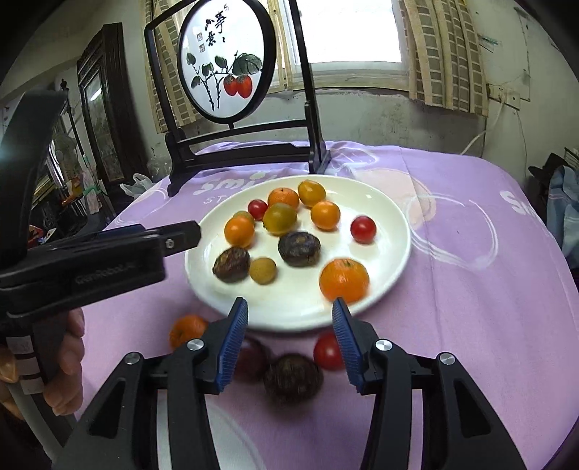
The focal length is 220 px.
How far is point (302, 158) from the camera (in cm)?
39.7
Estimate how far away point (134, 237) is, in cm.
7.7
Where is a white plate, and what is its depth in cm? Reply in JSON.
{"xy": [380, 253], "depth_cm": 22.5}
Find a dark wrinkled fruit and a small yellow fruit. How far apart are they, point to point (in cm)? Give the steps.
Dark wrinkled fruit: at (292, 378), depth ≈ 13.9 cm
Small yellow fruit: at (263, 270), depth ≈ 21.6 cm
Offset across the image ≈ 7.5 cm
Depth offset = 21.6 - 13.9 = 7.7 cm
Total distance = sqrt(offset across the image^2 + depth offset^2) = sqrt(7.5^2 + 7.7^2) = 10.7 cm
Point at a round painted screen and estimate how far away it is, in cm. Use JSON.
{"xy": [227, 60], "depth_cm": 28.3}
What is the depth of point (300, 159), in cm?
40.0
